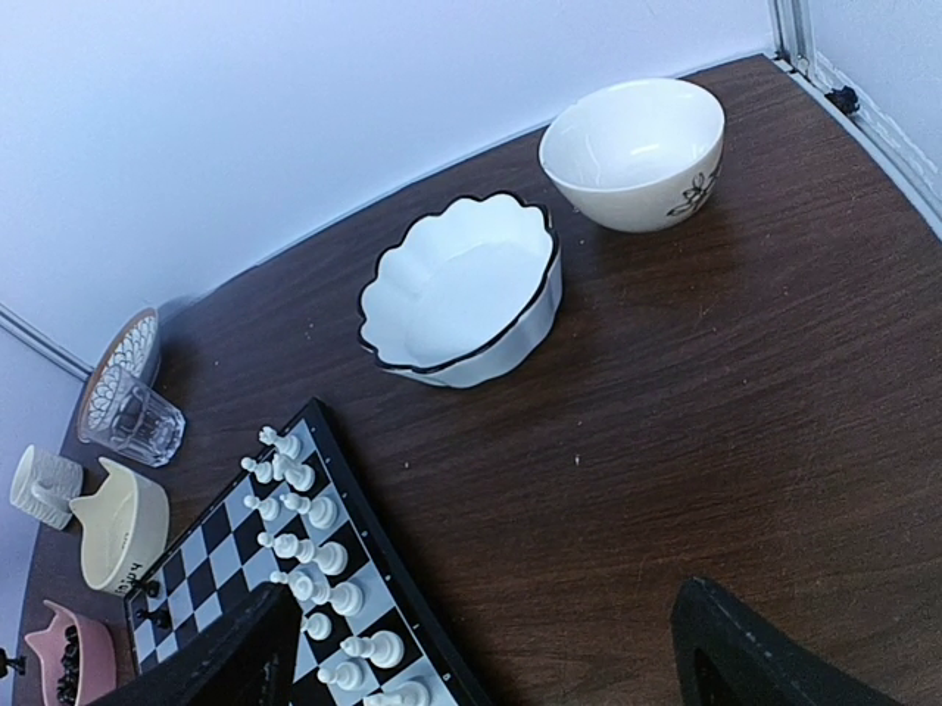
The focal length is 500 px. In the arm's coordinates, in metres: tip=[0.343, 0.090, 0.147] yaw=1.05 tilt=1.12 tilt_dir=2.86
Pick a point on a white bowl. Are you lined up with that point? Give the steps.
White bowl: at (633, 153)
Where the gripper would land, going straight down: (628, 638)
Gap right in the picture ≈ 0.067 m
Gap up in the picture ≈ 0.284 m
Picture right, in the arm's axes = (cos(yaw), sin(yaw)) = (cos(1.05), sin(1.05)) = (0.498, 0.867)
Picture up, in the arm's axes = (-sin(yaw), cos(yaw)) = (-0.867, 0.498)
Move = gap right × picture right + gap up × picture up = 0.067 × (0.498, 0.867) + 0.284 × (-0.867, 0.498) = (-0.213, 0.200) m
New position = tip + move = (0.343, 0.090) + (-0.213, 0.200) = (0.130, 0.290) m
Distance to move = √((-0.213)² + 0.200²) = 0.292 m
Lined up (within 0.02 m)? 0.292 ≥ 0.02, so no
